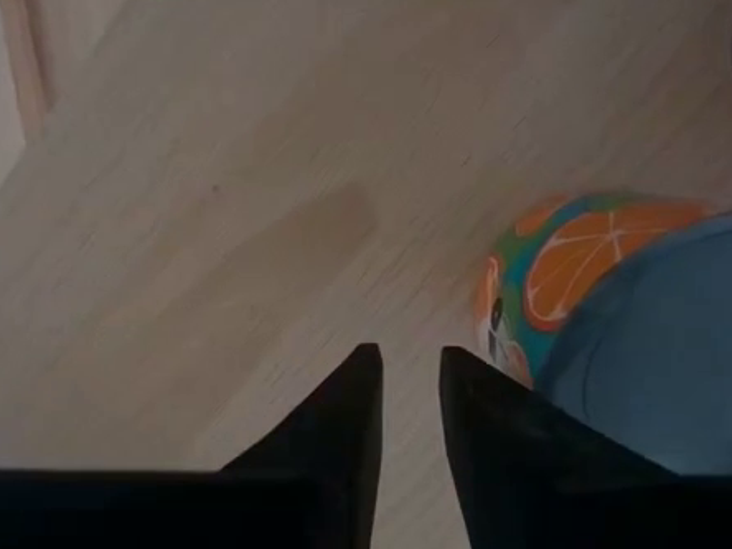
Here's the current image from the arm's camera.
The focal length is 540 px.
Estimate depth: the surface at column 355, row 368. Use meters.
Around 0.092 meters.
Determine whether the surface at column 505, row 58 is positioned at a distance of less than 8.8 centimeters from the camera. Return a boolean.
False
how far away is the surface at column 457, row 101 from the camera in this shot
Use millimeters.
The surface at column 457, row 101 sits about 138 millimeters away.
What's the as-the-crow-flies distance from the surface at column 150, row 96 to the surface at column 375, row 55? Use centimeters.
About 5.9 centimeters apart.
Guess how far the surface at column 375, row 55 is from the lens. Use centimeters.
Looks like 13.6 centimeters.
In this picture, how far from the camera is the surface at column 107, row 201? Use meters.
Approximately 0.144 meters.
